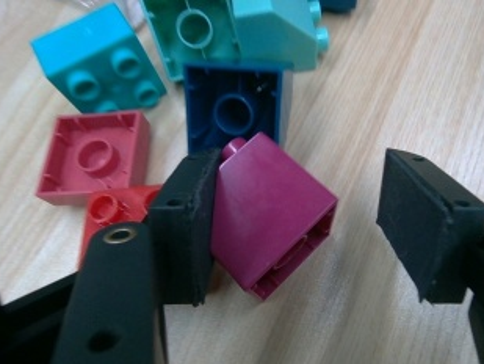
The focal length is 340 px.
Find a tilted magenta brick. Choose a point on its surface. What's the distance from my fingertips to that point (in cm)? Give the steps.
Where the fingertips would meet: pixel (296, 173), depth ≈ 10.8 cm
Tilted magenta brick: pixel (271, 209), depth ≈ 8.7 cm
Forward = object depth - fingertip depth = 8.7 - 10.8 = -2.1 cm
Right of the fingertips ≈ -0.7 cm
Down from the fingertips ≈ 1.0 cm
Straight-line distance = √(forward² + right² + down²) = √((-2.1)² + (-0.7)² + 1.0²) = 2.4 cm
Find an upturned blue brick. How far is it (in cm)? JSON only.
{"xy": [235, 110], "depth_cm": 11.4}
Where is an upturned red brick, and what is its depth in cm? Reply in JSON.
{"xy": [94, 157], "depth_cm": 12.2}
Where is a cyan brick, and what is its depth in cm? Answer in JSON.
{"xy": [99, 68], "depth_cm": 11.5}
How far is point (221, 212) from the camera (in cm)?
8.8
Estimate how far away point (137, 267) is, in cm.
6.1
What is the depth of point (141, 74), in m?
0.125
